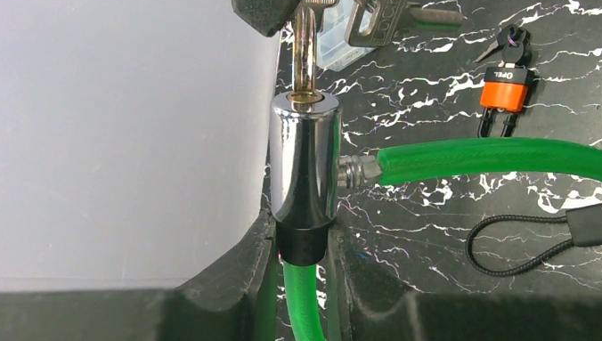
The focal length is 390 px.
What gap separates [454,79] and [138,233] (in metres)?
0.527

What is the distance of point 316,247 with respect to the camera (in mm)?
122

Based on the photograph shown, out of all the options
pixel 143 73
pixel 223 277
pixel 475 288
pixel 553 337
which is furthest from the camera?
pixel 143 73

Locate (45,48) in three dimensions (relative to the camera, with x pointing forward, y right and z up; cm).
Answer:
(54.5, -35.9, 17.2)

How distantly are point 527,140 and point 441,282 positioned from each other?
1.161ft

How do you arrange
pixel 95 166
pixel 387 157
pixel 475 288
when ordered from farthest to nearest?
pixel 95 166 > pixel 475 288 > pixel 387 157

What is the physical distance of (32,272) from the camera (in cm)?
54.3

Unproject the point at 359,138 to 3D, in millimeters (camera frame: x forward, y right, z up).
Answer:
(570, 87, 47)

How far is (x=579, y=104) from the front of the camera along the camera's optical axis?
0.358 metres

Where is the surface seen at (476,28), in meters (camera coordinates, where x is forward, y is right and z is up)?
(0.449, 0.207, 0.167)

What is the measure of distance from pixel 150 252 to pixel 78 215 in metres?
0.125

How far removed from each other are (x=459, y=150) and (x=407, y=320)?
10.0 centimetres

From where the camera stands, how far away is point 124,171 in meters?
0.615

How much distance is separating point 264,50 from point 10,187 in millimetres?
485

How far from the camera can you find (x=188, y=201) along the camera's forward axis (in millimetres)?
682

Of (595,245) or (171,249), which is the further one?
(171,249)

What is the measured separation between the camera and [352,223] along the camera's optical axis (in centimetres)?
55.8

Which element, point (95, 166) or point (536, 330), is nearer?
point (536, 330)

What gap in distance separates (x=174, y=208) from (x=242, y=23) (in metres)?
0.371

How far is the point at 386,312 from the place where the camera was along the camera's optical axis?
4.1 centimetres

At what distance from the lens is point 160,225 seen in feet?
2.141

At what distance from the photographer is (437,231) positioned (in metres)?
0.452
